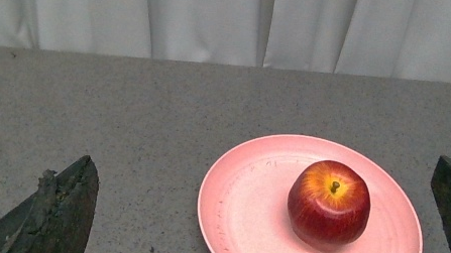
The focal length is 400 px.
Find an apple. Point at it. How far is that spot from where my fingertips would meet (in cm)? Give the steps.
Where the fingertips would meet: pixel (263, 168), depth ~ 10.2 cm
Apple: pixel (328, 203), depth ~ 36.7 cm
Forward = object depth - fingertip depth = 36.7 - 10.2 = 26.5 cm
Right of the fingertips ~ 8.6 cm
Down from the fingertips ~ 8.0 cm
Total distance = sqrt(forward**2 + right**2 + down**2) = sqrt(26.5**2 + 8.6**2 + 8.0**2) = 29.0 cm
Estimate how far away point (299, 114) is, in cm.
60.6
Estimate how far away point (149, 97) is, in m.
0.628
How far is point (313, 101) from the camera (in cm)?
64.0
